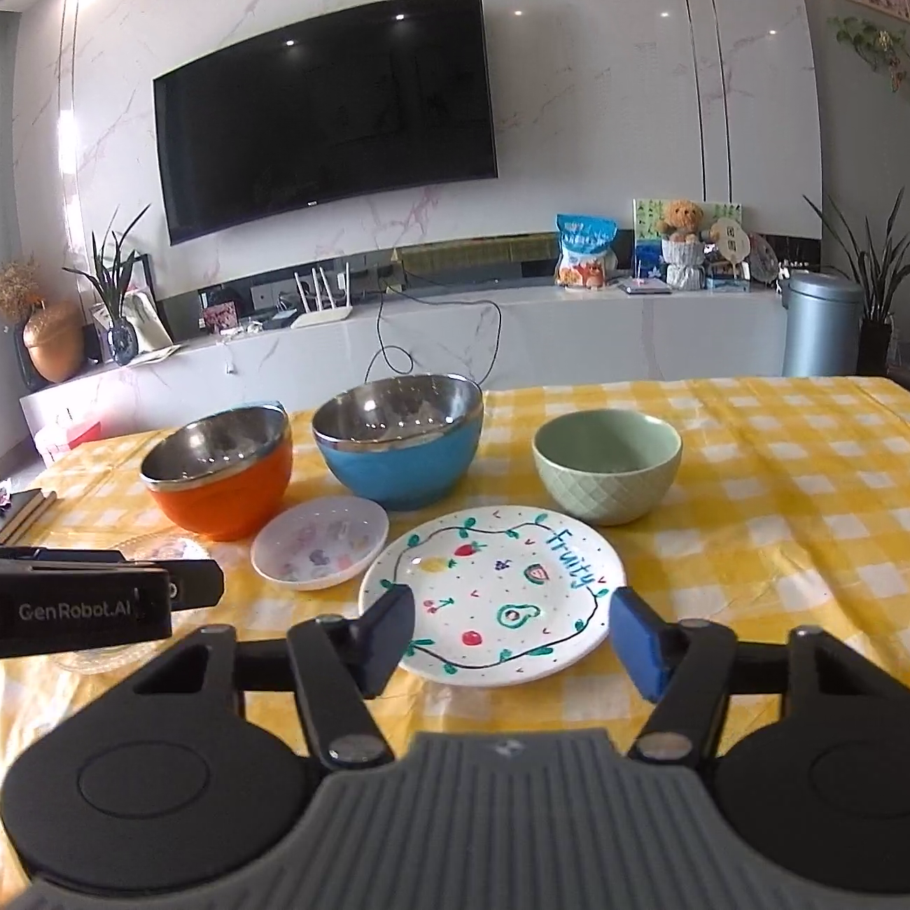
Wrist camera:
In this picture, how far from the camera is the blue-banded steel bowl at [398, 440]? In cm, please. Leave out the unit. 31.7
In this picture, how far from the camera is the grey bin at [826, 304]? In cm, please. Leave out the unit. 121.3
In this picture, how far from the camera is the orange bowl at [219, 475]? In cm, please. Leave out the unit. 30.3
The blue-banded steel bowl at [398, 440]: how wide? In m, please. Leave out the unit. 0.107
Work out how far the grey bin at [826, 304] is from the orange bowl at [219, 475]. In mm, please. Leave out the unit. 1471
